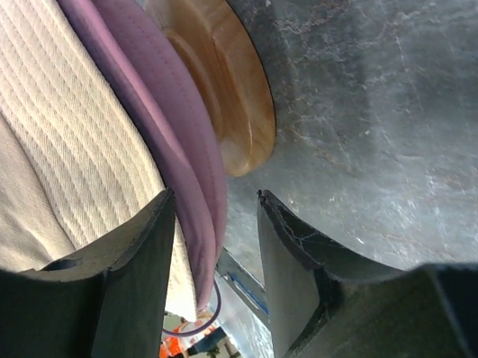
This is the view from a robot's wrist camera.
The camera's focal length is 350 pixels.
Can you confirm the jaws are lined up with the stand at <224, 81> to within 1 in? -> yes
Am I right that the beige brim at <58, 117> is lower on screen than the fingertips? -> No.
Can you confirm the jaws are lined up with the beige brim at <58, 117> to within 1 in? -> no
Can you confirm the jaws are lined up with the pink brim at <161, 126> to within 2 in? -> yes
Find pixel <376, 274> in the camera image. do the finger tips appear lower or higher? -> In the camera image, the finger tips appear higher than pixel <376, 274>.
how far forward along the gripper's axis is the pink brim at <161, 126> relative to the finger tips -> Still 3.0 cm.
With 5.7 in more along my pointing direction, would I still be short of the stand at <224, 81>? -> no
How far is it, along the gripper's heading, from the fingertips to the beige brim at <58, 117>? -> 3.4 cm along the approach axis.
